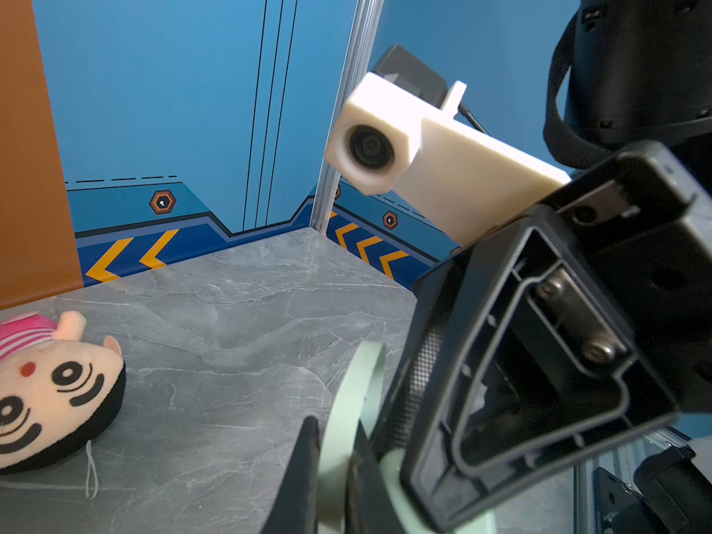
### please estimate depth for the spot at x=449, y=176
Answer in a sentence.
The camera is separated from the spot at x=449, y=176 by 120 millimeters.

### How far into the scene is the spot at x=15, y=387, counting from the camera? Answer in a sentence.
Along the camera's viewing axis, the spot at x=15, y=387 is 234 millimeters out.

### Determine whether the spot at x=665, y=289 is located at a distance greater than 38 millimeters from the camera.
yes

